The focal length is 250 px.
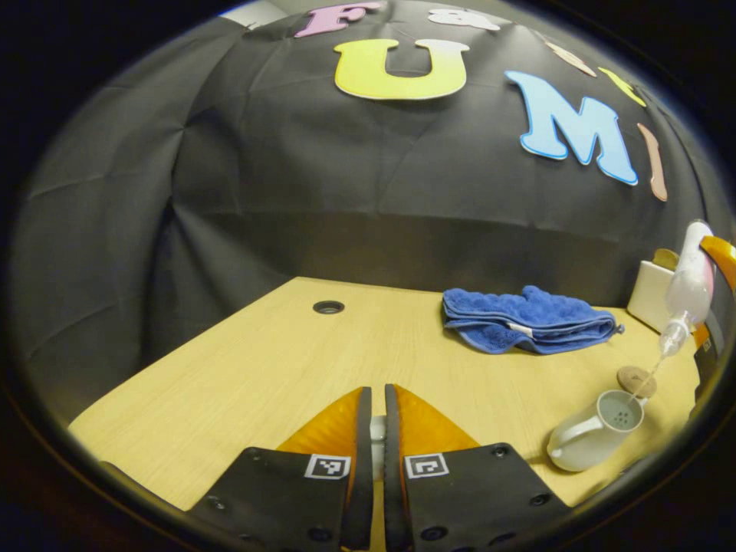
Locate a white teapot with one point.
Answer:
(593, 441)

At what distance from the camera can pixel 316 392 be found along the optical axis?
21.3cm

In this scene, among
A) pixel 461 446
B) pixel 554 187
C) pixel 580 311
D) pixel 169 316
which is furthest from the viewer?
pixel 169 316

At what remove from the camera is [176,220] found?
48.2cm

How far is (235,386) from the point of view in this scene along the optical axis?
0.200m

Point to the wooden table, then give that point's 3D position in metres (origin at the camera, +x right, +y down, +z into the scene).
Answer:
(252, 368), at (-0.131, 0.116, 0.236)

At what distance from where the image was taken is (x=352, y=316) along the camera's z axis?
15.75 inches

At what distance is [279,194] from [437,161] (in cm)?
34.1

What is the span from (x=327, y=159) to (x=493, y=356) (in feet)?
1.642

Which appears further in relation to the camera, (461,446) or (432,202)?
(432,202)

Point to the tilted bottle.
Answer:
(686, 295)

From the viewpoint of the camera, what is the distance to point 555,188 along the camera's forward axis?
0.371 meters

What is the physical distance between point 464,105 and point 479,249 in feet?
1.190

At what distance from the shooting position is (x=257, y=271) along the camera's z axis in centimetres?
58.0

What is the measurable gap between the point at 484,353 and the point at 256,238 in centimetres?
54.5

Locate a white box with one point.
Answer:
(651, 295)

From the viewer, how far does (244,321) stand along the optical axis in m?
0.343

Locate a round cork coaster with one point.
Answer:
(635, 379)

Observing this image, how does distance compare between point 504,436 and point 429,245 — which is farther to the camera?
point 429,245

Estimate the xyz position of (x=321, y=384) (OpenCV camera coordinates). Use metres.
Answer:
(-0.049, 0.126, 0.228)

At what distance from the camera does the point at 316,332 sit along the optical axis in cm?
33.8

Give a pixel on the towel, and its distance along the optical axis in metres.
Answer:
(524, 322), 0.301 metres

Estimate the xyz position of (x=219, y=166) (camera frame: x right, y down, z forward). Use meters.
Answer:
(-0.357, -0.298, 0.455)
